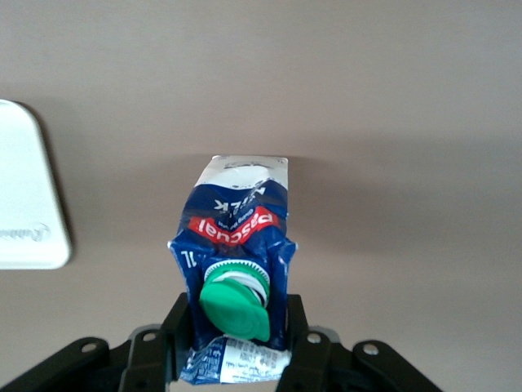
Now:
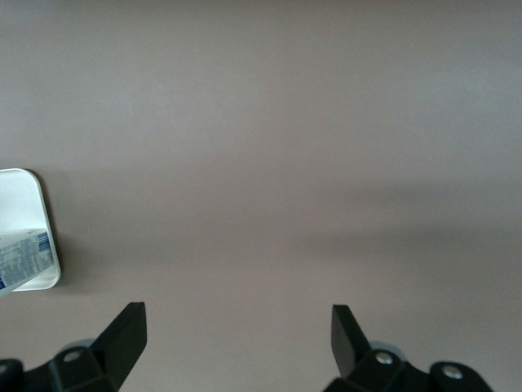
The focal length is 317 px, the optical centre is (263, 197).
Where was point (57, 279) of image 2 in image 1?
[68, 256]
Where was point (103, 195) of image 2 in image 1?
[133, 147]
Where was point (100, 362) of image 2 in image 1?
on the gripper
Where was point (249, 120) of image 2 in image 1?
[364, 48]
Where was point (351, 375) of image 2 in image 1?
on the gripper
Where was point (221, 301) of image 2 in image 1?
hidden
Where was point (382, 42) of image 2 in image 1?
out of view
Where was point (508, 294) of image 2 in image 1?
out of view
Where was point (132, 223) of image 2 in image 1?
[172, 189]
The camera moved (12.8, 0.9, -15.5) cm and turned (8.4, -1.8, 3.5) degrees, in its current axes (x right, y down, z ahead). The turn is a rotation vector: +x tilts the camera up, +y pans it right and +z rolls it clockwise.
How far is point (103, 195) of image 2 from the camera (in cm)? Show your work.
Same point in image 1: (133, 147)
Lens distortion: small
With the camera's turn undone = (133, 147) rotated by (-8.4, 1.8, -3.5) degrees = (144, 202)
Shift in x = 144 - 103 = 41 px
Pixels from centre = 144 - 263 = -119 px
Depth = (focal length * move right - pixels from centre * move ahead) / shift = (317 * 12.8 - (-119) * (-15.5)) / 41 = (4057.6 - 1844.5) / 41 = 2213.1 / 41 = 54.0 cm
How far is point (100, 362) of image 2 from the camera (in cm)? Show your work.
Same point in image 1: it moves with the camera, so can't triangulate
Depth by eye ≈ 11.2 cm
